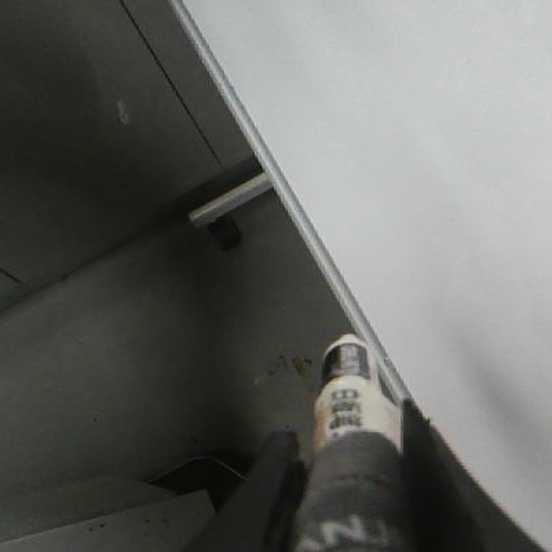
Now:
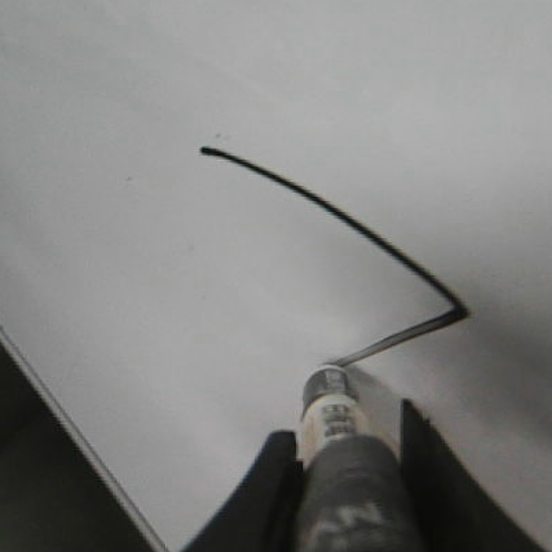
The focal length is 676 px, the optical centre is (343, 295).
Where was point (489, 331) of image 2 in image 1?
out of view
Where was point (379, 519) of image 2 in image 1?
on the gripper
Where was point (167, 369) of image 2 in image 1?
[473, 162]
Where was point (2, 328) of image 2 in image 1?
[252, 116]
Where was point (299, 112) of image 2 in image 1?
out of view
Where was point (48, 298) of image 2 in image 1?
[341, 86]
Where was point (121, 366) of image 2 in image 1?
[409, 157]
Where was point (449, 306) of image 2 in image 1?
out of view
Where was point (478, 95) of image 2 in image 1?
out of view
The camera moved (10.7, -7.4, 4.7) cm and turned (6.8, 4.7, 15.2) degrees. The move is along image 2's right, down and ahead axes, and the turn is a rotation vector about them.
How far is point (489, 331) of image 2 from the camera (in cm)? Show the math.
Match in image 1: out of view, so can't triangulate
Depth by eye ≈ 16.9 cm
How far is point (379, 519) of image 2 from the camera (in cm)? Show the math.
Match in image 1: it moves with the camera, so can't triangulate
Depth by eye ≈ 8.3 cm
